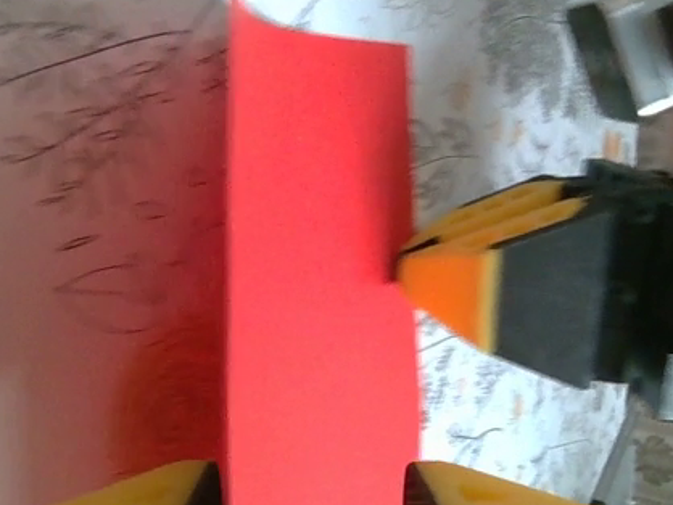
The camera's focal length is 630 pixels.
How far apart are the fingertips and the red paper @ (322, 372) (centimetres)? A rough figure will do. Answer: 10 cm
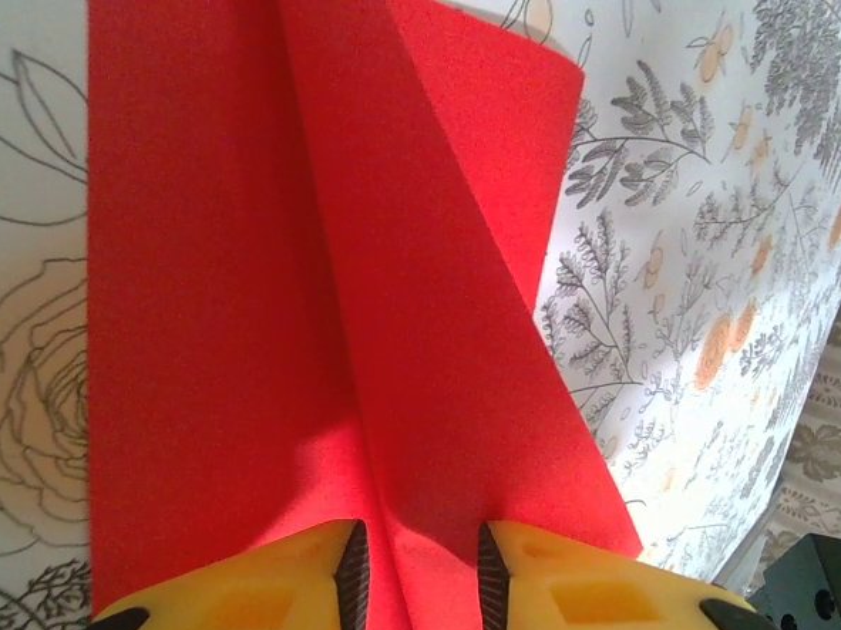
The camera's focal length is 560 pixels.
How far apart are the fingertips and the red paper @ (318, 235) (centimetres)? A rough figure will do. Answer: 5 cm
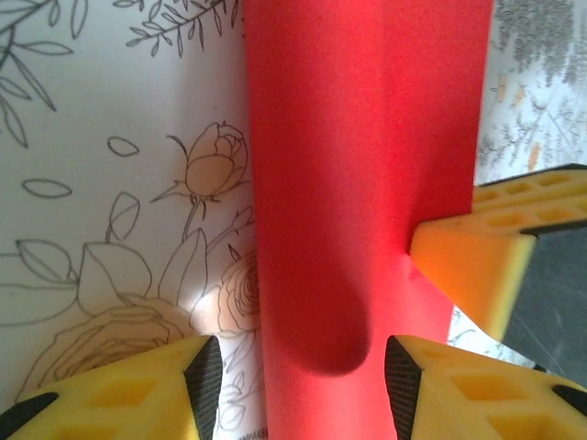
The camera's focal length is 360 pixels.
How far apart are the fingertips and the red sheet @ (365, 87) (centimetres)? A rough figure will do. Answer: 7 cm
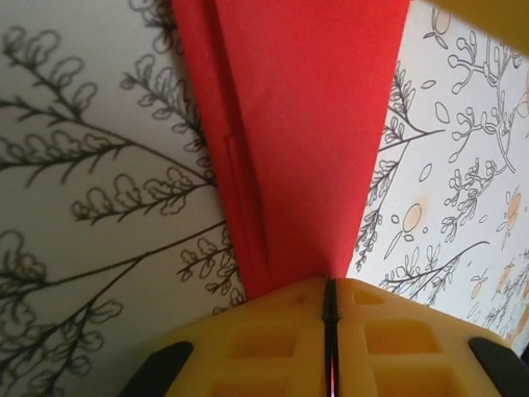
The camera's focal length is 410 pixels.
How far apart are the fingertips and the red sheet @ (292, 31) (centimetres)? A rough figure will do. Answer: 6 cm
